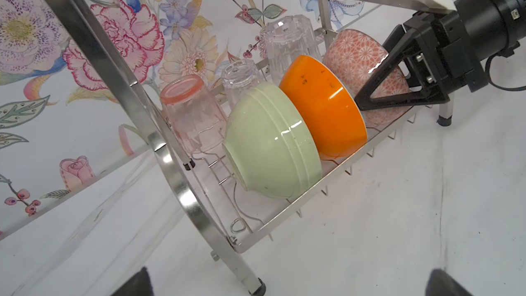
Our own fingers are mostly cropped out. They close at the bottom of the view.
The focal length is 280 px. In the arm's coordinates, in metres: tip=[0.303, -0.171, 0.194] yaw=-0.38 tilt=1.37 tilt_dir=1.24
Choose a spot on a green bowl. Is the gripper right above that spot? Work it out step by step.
Green bowl: pixel (267, 144)
Spot straight below the gripper: below the image
Gap right in the image ≈ -0.031 m
Gap up in the image ≈ 0.137 m
Image right, in the arm's axes = (cos(yaw), sin(yaw)) = (cos(-0.38), sin(-0.38)) = (0.929, -0.371)
Image up, in the arm's axes = (-sin(yaw), cos(yaw)) = (0.371, 0.929)
Move = gap right × image right + gap up × image up = -0.031 × (0.929, -0.371) + 0.137 × (0.371, 0.929) = (0.022, 0.139) m
Target = tip + move = (0.303, -0.171) + (0.022, 0.139) = (0.325, -0.032) m
Length of the move = √(0.022² + 0.139²) = 0.141 m
Lined up (within 0.02 m)? 0.141 ≥ 0.02, so no
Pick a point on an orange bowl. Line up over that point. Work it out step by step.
Orange bowl: pixel (325, 105)
Spot straight below the gripper: below the image
Gap right in the image ≈ 0.023 m
Gap up in the image ≈ 0.173 m
Image right, in the arm's axes = (cos(yaw), sin(yaw)) = (cos(-0.38), sin(-0.38)) = (0.929, -0.371)
Image up, in the arm's axes = (-sin(yaw), cos(yaw)) = (0.371, 0.929)
Move = gap right × image right + gap up × image up = 0.023 × (0.929, -0.371) + 0.173 × (0.371, 0.929) = (0.086, 0.152) m
Target = tip + move = (0.303, -0.171) + (0.086, 0.152) = (0.389, -0.019) m
Length of the move = √(0.086² + 0.152²) = 0.175 m
Lined up before the move (within 0.02 m)? 0.175 ≥ 0.02, so no
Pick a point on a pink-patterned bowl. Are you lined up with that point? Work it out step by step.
Pink-patterned bowl: pixel (356, 53)
Spot straight below the gripper: below the image
Gap right in the image ≈ 0.063 m
Gap up in the image ≈ 0.223 m
Image right, in the arm's axes = (cos(yaw), sin(yaw)) = (cos(-0.38), sin(-0.38)) = (0.929, -0.371)
Image up, in the arm's axes = (-sin(yaw), cos(yaw)) = (0.371, 0.929)
Move = gap right × image right + gap up × image up = 0.063 × (0.929, -0.371) + 0.223 × (0.371, 0.929) = (0.141, 0.184) m
Target = tip + move = (0.303, -0.171) + (0.141, 0.184) = (0.444, 0.013) m
Length of the move = √(0.141² + 0.184²) = 0.232 m
Lined up (within 0.02 m)? 0.232 ≥ 0.02, so no
